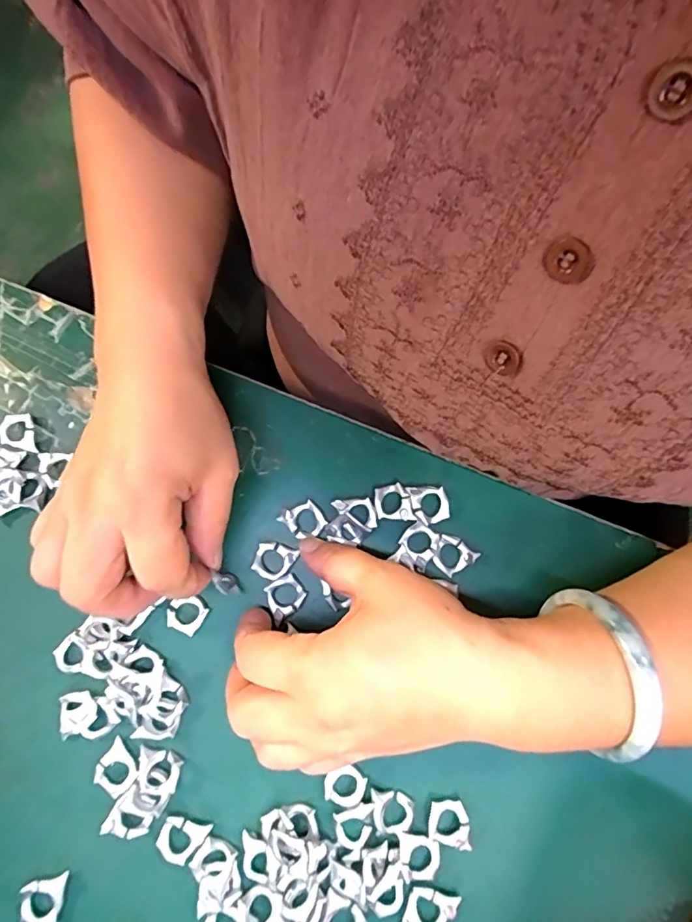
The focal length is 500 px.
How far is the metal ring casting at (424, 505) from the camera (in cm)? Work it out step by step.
Endpoints: (410, 505), (449, 505)
Physical size ~ 2.1 cm
Size in the image = 449 - 410 = 39 px
Depth = focal length * physical size / size in the image = 500 * 2.1 / 39 = 26.9 cm
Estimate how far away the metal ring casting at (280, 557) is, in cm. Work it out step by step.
Endpoints: (258, 545), (297, 559)
Physical size ~ 2.2 cm
Size in the image = sqrt((297 - 258)**2 + (559 - 545)**2) = 41 px
Depth = focal length * physical size / size in the image = 500 * 2.2 / 41 = 26.8 cm
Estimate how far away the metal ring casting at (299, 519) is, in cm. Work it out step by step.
Endpoints: (287, 509), (317, 537)
Physical size ~ 2.3 cm
Size in the image = sqrt((317 - 287)**2 + (537 - 509)**2) = 41 px
Depth = focal length * physical size / size in the image = 500 * 2.3 / 41 = 28.0 cm
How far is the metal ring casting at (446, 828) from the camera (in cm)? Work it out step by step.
Endpoints: (449, 798), (449, 847)
Physical size ~ 2.4 cm
Size in the image = 847 - 798 = 49 px
Depth = focal length * physical size / size in the image = 500 * 2.4 / 49 = 24.5 cm
